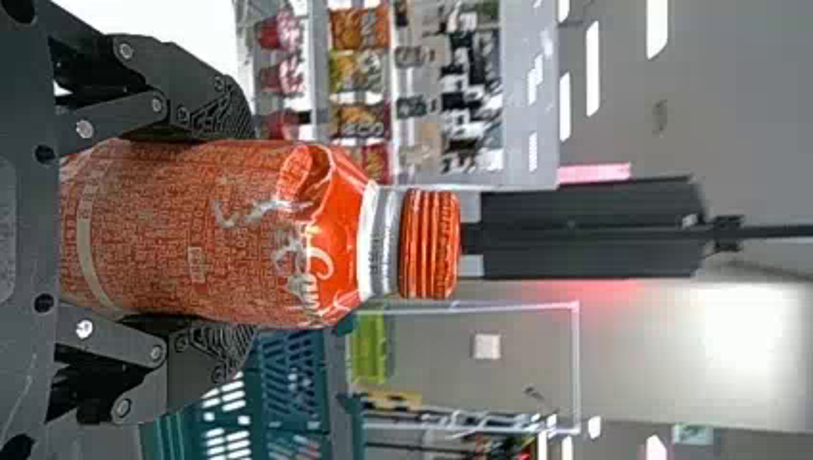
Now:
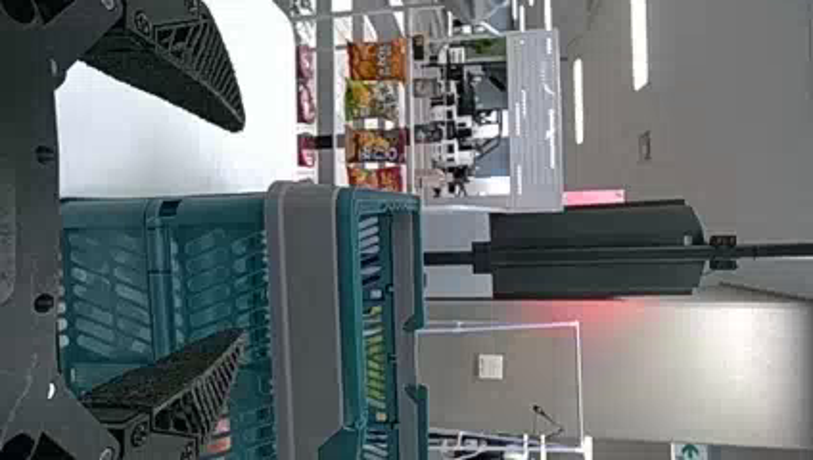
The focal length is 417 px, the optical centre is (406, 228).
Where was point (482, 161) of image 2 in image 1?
[495, 133]
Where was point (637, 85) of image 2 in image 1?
[651, 51]
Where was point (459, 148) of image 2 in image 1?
[469, 120]
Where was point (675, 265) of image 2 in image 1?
[675, 247]
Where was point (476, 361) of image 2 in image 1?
[472, 341]
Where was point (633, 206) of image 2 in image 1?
[633, 183]
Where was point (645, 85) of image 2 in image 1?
[662, 51]
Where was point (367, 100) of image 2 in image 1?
[350, 72]
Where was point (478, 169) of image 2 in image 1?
[491, 141]
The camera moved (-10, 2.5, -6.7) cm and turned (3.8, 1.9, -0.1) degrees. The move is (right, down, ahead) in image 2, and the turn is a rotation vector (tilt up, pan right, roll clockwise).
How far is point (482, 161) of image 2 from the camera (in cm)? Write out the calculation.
Match in image 1: (495, 133)
Lens distortion: small
With the camera's turn undone = (495, 133) rotated by (-3.8, -1.9, 0.1) degrees = (480, 162)
Parallax in x = 480 − 482 = -2 px, too small to triangulate
Depth ≈ 745.3 cm
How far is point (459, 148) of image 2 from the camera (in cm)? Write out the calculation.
Match in image 1: (469, 120)
Lens distortion: small
With the camera's turn undone = (469, 120) rotated by (-3.8, -1.9, 0.1) degrees = (454, 150)
Parallax in x = 454 − 459 = -5 px, too small to triangulate
Depth ≈ 751.5 cm
